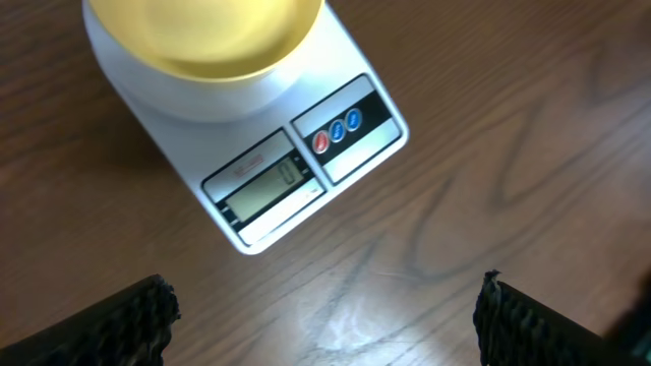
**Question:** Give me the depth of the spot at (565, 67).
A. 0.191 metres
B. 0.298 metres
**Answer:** B

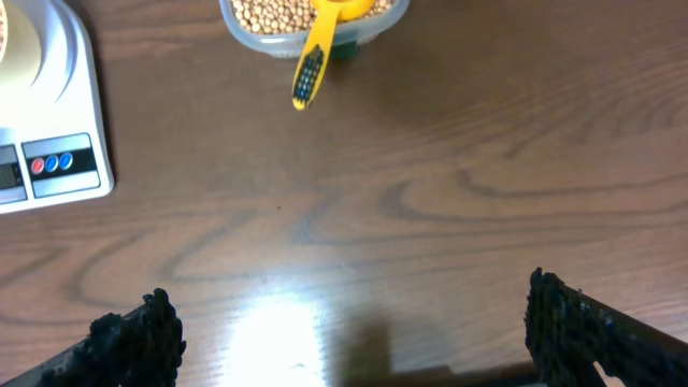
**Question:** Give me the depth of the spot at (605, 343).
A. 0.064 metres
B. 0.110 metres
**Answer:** A

